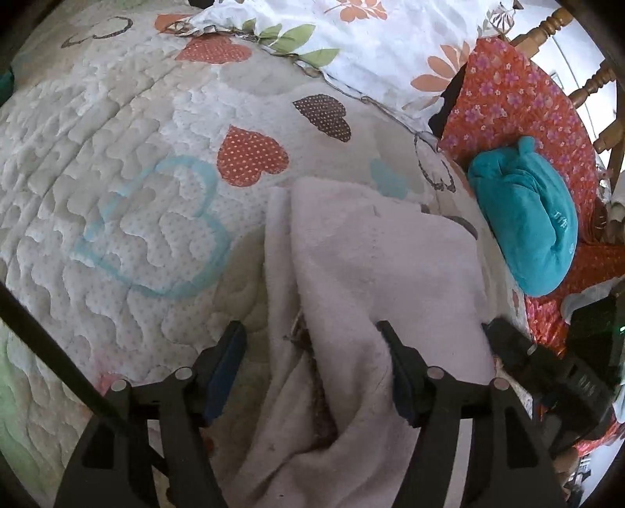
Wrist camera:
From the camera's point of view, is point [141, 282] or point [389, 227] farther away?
point [389, 227]
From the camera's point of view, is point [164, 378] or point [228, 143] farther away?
point [228, 143]
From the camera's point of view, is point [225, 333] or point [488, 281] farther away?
point [488, 281]
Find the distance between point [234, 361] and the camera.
9.3 cm
